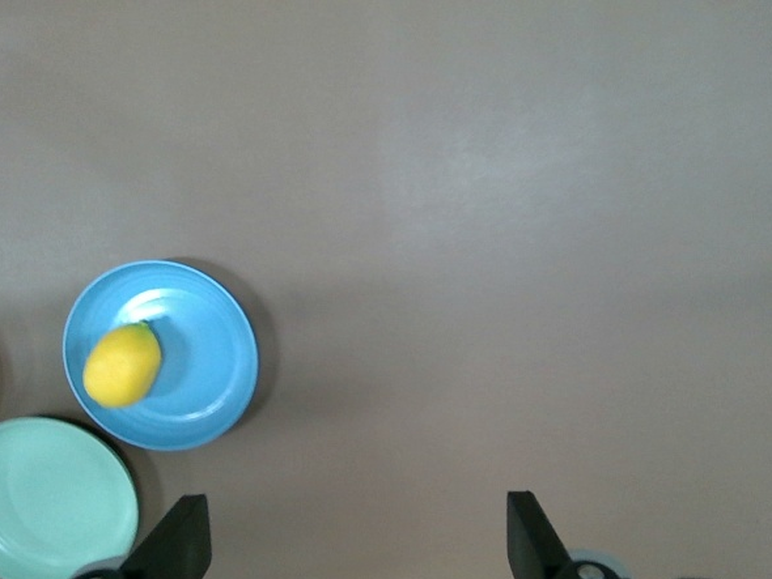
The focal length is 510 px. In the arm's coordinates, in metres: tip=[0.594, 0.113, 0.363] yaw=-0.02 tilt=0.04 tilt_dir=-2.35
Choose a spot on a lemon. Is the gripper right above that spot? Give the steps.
Lemon: pixel (123, 362)
Where the gripper would land: (390, 320)
Gap right in the picture ≈ -0.257 m
Gap up in the picture ≈ -0.030 m
Picture right, in the arm's axes = (cos(yaw), sin(yaw)) = (cos(-0.02), sin(-0.02)) = (1.000, -0.020)
Picture up, in the arm's axes = (-sin(yaw), cos(yaw)) = (0.020, 1.000)
Move = gap right × picture right + gap up × picture up = -0.257 × (1.000, -0.020) + (-0.030) × (0.020, 1.000) = (-0.258, -0.025) m
New position = tip + move = (0.594, 0.113) + (-0.258, -0.025) = (0.336, 0.088) m
Length of the move = √((-0.258)² + (-0.025)²) = 0.259 m
Lined up (within 0.02 m)? 0.259 ≥ 0.02, so no
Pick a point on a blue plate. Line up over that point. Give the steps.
Blue plate: pixel (199, 395)
Where the gripper would land: (390, 320)
Gap right in the picture ≈ -0.204 m
Gap up in the picture ≈ -0.078 m
Picture right, in the arm's axes = (cos(yaw), sin(yaw)) = (cos(-0.02), sin(-0.02)) = (1.000, -0.020)
Picture up, in the arm's axes = (-sin(yaw), cos(yaw)) = (0.020, 1.000)
Move = gap right × picture right + gap up × picture up = -0.204 × (1.000, -0.020) + (-0.078) × (0.020, 1.000) = (-0.206, -0.074) m
New position = tip + move = (0.594, 0.113) + (-0.206, -0.074) = (0.388, 0.039) m
Length of the move = √((-0.206)² + (-0.074)²) = 0.219 m
Already lined up (within 0.02 m)? 0.219 ≥ 0.02, so no
